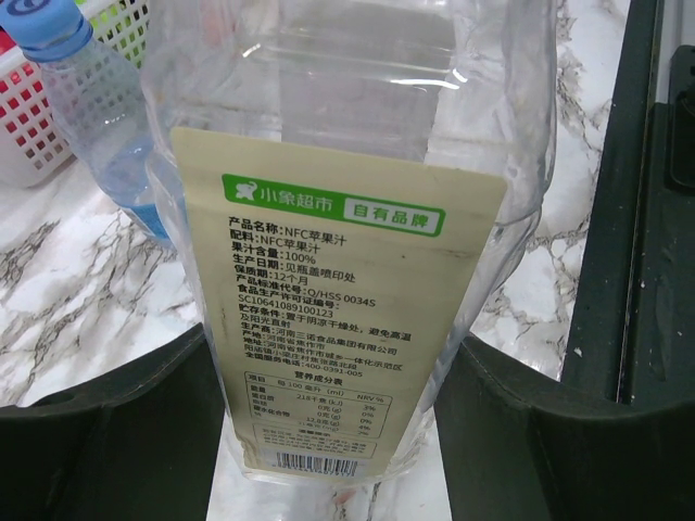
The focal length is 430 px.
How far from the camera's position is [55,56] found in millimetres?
187

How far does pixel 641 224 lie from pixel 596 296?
8.0 cm

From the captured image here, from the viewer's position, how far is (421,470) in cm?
22.6

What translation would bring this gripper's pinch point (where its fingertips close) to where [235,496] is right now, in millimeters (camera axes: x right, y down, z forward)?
(-54, 103, 73)

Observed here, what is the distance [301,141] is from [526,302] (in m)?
0.251

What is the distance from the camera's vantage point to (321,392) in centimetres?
10.8

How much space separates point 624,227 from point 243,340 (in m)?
0.322

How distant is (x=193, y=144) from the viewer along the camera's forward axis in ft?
0.210

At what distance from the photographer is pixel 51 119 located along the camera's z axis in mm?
324

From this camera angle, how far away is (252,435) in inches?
5.24

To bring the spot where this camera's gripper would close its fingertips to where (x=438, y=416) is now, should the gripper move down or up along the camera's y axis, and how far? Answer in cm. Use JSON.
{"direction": "down", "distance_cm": 2.6}

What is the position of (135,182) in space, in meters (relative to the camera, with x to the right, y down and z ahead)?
(-0.122, -0.047, 0.240)

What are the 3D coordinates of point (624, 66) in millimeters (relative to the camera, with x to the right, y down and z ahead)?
(273, -198, 418)

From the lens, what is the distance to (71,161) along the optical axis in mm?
365

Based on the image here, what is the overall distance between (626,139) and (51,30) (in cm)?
41.1

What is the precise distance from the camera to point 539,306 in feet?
0.906

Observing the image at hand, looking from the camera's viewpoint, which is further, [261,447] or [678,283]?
[678,283]

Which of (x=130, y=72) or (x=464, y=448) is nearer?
(x=464, y=448)

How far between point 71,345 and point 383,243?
0.280 metres

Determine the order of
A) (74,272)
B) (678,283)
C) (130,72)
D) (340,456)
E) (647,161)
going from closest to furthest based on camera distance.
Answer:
(340,456), (130,72), (678,283), (74,272), (647,161)

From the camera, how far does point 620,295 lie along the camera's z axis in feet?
0.936

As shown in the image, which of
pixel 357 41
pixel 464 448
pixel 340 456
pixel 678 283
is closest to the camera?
pixel 357 41

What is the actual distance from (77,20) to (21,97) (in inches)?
5.93

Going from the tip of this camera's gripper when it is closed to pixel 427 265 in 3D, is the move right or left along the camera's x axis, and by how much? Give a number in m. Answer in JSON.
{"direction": "right", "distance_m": 0.020}

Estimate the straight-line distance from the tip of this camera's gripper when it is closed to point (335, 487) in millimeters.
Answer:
123

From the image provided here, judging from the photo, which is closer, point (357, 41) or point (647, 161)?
point (357, 41)

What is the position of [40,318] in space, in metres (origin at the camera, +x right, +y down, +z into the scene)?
(-0.210, 0.036, 0.285)
